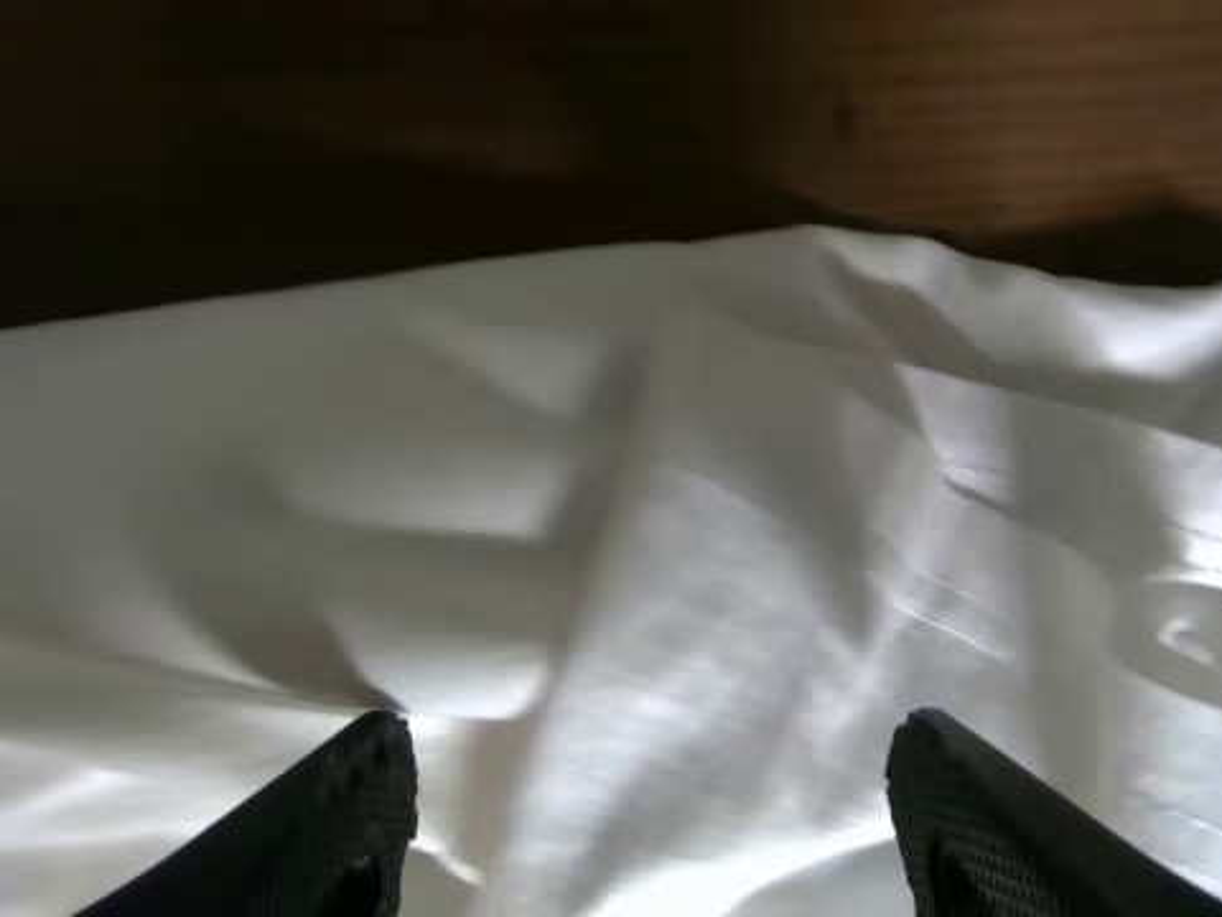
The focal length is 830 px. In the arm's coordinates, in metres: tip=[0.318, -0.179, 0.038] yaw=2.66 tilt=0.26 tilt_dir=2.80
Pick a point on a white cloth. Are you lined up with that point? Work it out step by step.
White cloth: at (640, 500)
Where the gripper would land: (599, 613)
Error right in the image ≈ 0.007 m
Error up in the image ≈ 0.015 m
Image right, in the arm's axes = (cos(yaw), sin(yaw)) = (cos(2.66), sin(2.66)) = (-0.886, 0.463)
Image up, in the arm's axes = (-sin(yaw), cos(yaw)) = (-0.463, -0.886)
Move = error right · image right + error up · image up = 0.007 · (-0.886, 0.463) + 0.015 · (-0.463, -0.886) = (-0.013, -0.010) m
New position = tip + move = (0.318, -0.179) + (-0.013, -0.010) = (0.305, -0.189) m
Length of the move = √((-0.013)² + (-0.010)²) = 0.016 m
Lined up (within 0.02 m)? 0.016 < 0.02, so yes
